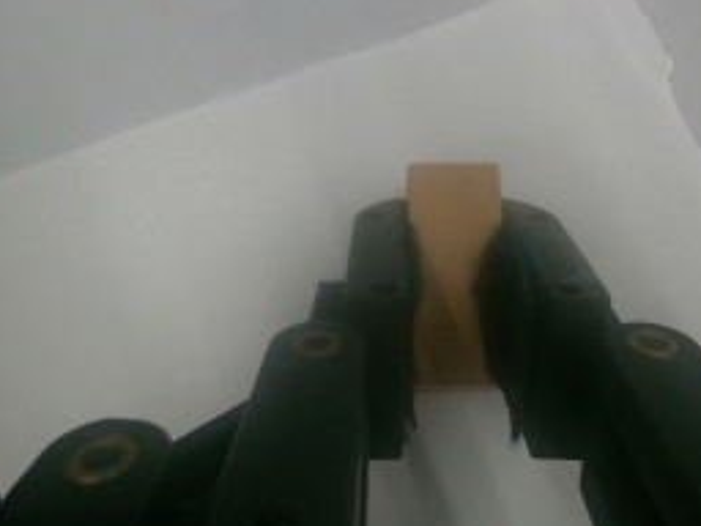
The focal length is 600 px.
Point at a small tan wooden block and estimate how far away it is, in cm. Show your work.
Pixel: (453, 190)
Edges: (454, 165), (454, 387)
Span in pixels = 387 - 165 = 222 px
Real span ~ 3.5 cm
Depth = focal length * real span / span in pixels = 600 * 3.5 / 222 = 9.5 cm
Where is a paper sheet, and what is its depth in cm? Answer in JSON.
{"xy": [138, 256], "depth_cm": 11.2}
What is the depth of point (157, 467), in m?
0.057
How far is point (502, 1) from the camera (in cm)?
13.7
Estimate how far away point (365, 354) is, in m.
0.069
